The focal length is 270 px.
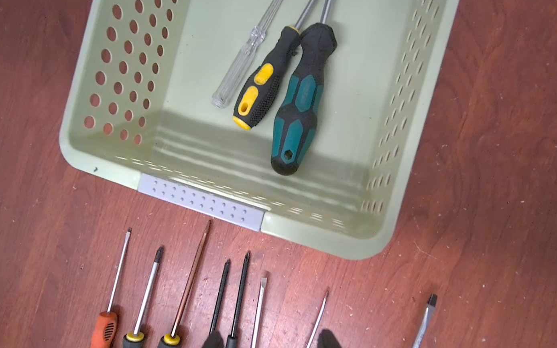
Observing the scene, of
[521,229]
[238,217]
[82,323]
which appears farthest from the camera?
[82,323]

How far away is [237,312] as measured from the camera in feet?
0.715

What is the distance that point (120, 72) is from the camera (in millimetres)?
214

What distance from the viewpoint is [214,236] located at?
0.770 feet

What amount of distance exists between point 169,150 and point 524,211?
0.945 ft

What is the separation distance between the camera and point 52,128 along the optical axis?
0.277m

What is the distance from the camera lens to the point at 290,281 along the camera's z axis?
219mm

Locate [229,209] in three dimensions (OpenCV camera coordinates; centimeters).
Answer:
(-2.7, 1.9, 14.8)

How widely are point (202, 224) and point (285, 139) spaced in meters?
0.105

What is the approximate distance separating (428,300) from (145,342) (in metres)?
0.242

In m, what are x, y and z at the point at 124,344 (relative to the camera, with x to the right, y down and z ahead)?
(-0.133, 0.137, 0.221)

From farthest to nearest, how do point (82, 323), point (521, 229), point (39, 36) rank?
point (39, 36)
point (82, 323)
point (521, 229)

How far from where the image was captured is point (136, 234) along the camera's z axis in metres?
0.249

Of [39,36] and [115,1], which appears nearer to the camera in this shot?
[115,1]

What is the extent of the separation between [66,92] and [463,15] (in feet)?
1.200

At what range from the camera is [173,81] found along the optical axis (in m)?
0.256

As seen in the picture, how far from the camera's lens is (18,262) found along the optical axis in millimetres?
267

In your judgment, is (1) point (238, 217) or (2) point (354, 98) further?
(2) point (354, 98)

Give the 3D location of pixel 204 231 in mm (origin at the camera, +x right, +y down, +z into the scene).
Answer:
(-65, 48, 235)

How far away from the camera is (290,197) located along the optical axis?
0.736 ft

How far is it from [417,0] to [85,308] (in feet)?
1.228

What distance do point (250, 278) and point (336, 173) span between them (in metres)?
0.110

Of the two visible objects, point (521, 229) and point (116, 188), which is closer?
point (521, 229)
